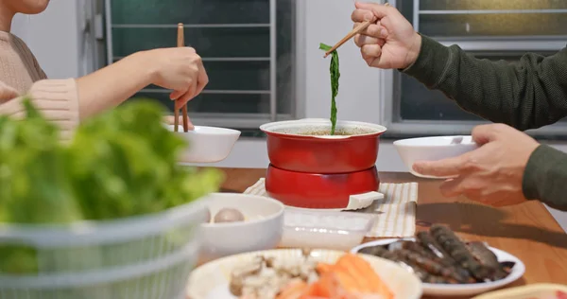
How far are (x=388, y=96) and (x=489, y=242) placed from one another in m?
1.86

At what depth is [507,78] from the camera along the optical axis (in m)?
1.84

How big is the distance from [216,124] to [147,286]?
2.63m

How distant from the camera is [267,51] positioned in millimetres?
3068

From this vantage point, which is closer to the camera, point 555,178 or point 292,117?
point 555,178

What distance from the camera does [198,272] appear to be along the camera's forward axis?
813mm

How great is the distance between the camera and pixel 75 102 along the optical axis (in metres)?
1.39

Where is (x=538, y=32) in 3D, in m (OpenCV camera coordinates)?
(1.17, -0.54, 2.90)

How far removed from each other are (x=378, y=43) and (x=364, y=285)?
1239mm

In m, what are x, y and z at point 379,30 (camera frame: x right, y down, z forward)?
(0.28, -0.35, 1.86)

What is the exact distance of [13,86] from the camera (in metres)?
1.67

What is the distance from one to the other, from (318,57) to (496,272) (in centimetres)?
207

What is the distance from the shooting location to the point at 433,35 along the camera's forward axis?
297cm

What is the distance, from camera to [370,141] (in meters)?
1.42

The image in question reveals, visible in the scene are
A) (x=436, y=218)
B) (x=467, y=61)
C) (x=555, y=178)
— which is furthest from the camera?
(x=467, y=61)

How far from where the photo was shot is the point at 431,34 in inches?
117

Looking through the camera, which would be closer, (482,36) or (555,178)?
(555,178)

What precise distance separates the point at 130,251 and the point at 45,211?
0.07m

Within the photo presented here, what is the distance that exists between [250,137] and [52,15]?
111cm

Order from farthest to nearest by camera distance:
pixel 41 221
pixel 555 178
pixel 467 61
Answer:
pixel 467 61 > pixel 555 178 > pixel 41 221

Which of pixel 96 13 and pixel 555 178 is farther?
pixel 96 13

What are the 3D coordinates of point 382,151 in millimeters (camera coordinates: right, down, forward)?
(463, 11, 2949)

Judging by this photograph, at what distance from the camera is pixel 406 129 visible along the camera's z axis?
9.76ft
